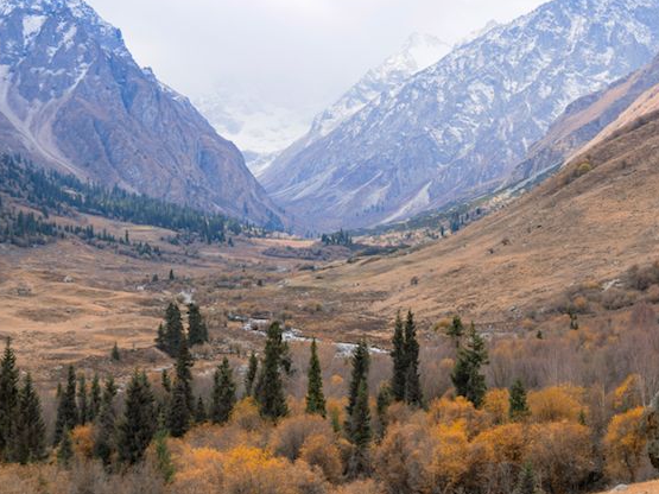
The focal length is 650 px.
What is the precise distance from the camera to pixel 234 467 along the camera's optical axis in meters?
39.2

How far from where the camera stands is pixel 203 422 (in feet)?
218

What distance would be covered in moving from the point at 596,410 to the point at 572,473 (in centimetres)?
1085

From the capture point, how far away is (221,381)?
67.1 metres

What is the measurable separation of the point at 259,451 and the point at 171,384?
30.2 metres

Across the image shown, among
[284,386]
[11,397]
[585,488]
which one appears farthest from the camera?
[284,386]

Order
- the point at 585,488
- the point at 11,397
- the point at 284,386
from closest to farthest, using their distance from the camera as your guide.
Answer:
the point at 585,488 → the point at 11,397 → the point at 284,386

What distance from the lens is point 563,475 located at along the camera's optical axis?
41.9m

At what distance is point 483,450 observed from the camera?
4387cm

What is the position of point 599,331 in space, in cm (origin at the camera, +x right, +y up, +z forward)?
(3118, -985, 7275)

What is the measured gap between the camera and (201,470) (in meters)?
40.9

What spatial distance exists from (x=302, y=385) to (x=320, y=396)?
15.2m

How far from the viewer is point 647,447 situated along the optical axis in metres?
22.0

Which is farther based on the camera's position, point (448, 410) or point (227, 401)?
point (227, 401)

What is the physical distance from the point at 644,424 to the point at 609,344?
4749 centimetres

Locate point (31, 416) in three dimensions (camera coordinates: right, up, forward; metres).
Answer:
(-26.67, -15.31, 60.10)

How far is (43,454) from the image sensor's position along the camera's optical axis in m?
60.5

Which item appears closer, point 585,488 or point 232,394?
point 585,488

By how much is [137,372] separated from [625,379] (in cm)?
4349

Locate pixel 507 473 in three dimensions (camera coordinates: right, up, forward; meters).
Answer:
(11.93, -15.14, 42.22)

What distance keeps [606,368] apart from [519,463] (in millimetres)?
20784

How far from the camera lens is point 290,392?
7416 cm
